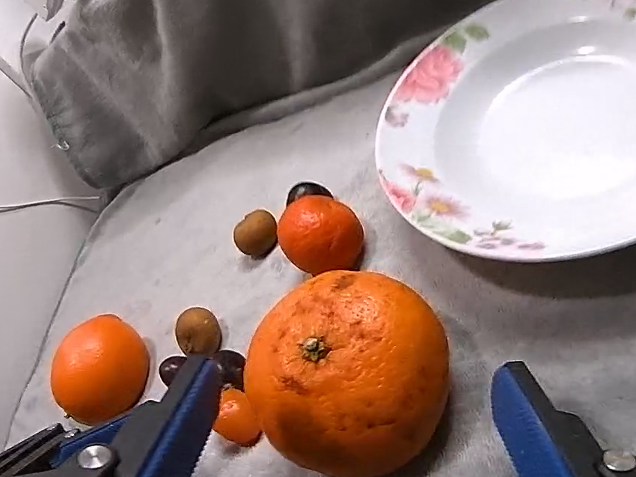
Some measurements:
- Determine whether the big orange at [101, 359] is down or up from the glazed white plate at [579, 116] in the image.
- Down.
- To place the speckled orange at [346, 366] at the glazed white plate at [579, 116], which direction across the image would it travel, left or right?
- Right.
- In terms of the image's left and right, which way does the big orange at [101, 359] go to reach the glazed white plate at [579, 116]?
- Right.
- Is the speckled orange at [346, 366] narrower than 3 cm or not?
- No.
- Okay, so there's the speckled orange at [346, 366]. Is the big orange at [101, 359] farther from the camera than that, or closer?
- Farther.
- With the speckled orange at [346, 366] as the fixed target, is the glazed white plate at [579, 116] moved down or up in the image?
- Down.
